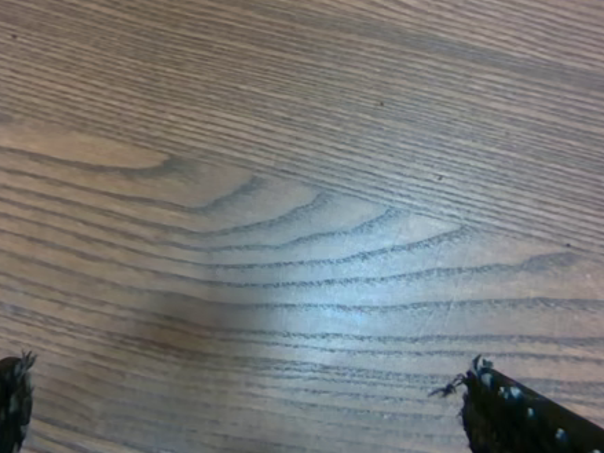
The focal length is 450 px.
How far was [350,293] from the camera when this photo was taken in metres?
0.193

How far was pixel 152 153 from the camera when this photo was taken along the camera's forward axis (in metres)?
0.197

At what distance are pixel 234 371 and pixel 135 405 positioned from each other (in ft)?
0.138

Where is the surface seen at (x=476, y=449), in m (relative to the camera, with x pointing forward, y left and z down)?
(0.095, -0.035, 0.046)

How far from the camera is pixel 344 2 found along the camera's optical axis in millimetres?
226

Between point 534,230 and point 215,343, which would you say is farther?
point 534,230

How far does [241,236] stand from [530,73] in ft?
0.524

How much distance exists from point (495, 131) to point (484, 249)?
5.7 cm

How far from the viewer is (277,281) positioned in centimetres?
19.1

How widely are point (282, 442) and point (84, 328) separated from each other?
0.093 meters

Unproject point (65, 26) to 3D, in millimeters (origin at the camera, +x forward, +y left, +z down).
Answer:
(207, 116, -98)

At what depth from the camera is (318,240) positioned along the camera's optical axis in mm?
197

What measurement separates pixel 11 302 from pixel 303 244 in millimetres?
127

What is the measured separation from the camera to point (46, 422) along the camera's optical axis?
16.8cm

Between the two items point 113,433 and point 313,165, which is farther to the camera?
point 313,165

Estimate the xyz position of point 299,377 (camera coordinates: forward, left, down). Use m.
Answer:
(0.183, 0.001, 0.062)

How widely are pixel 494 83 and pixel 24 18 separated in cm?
23.1

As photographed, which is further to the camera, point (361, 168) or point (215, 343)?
point (361, 168)

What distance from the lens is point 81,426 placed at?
169 millimetres

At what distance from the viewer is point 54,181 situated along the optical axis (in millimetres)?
190

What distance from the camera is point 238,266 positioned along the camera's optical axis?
190 millimetres
